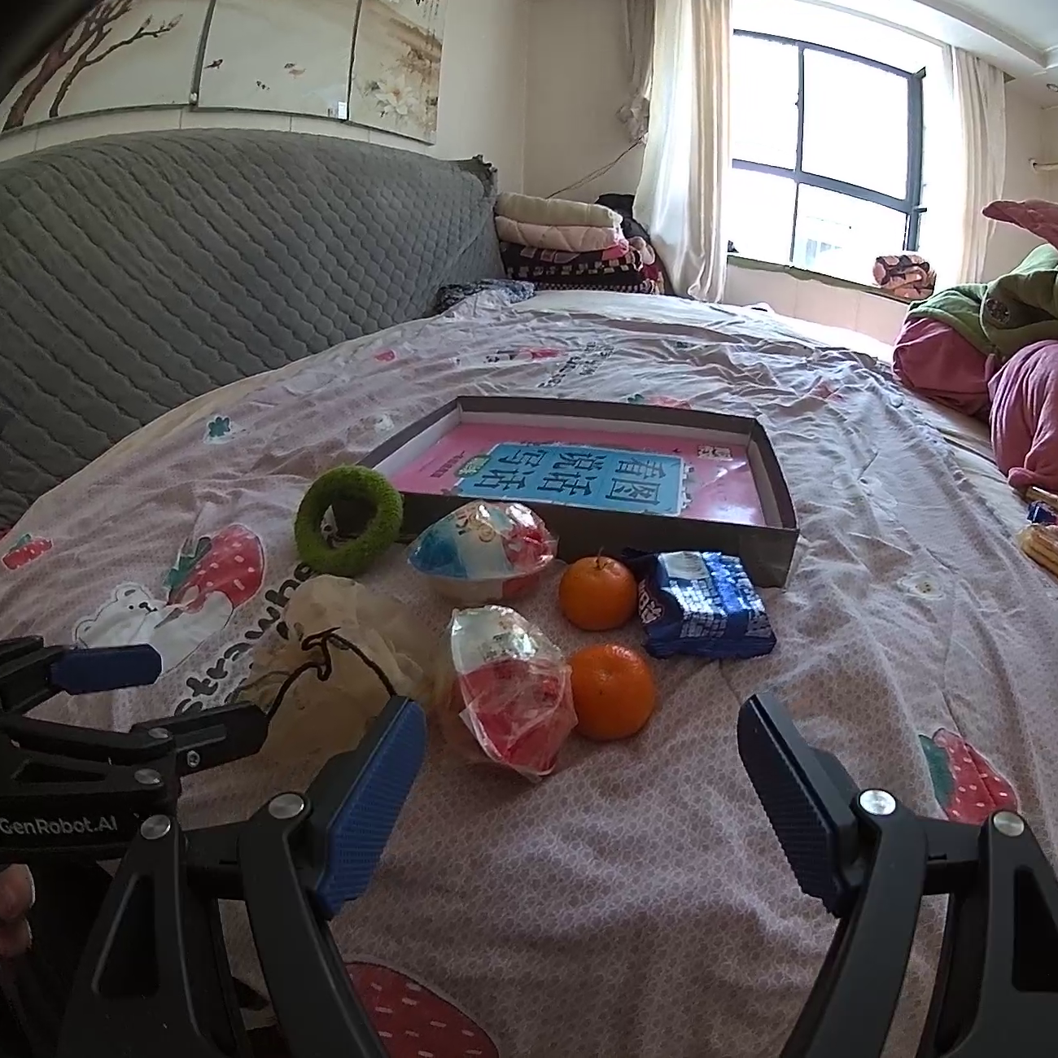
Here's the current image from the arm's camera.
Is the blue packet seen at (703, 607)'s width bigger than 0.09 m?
No
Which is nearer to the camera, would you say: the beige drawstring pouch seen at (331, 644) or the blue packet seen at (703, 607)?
Should be the beige drawstring pouch.
